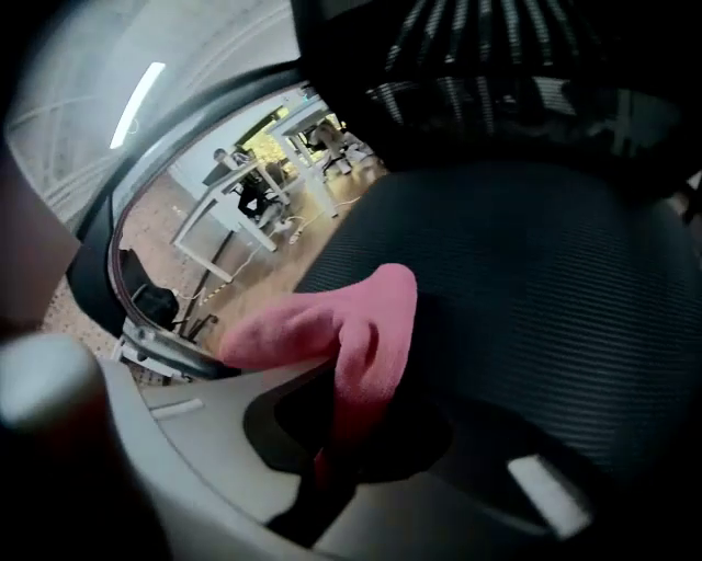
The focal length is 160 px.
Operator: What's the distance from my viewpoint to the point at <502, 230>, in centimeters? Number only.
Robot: 10.0
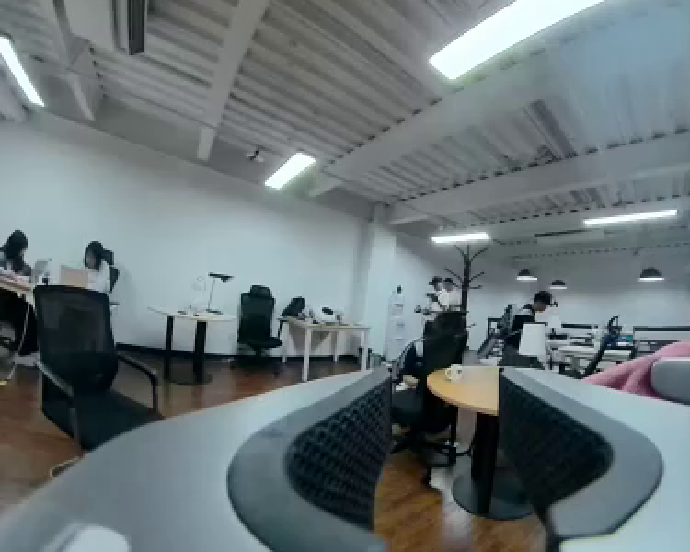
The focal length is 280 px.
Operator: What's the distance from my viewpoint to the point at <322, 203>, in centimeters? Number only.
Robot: 471.3
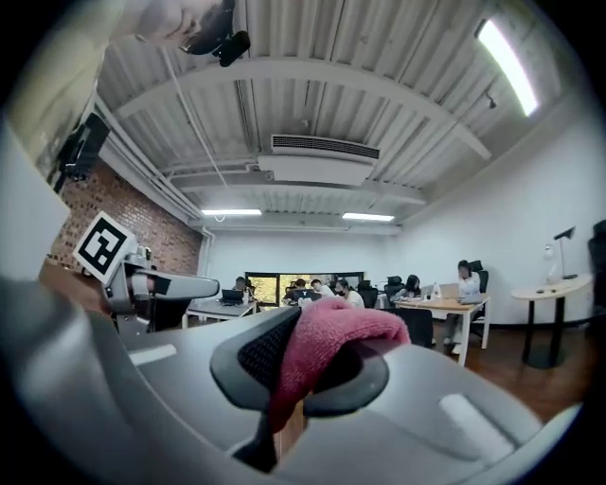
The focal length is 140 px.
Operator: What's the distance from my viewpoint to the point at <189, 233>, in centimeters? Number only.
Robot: 303.1
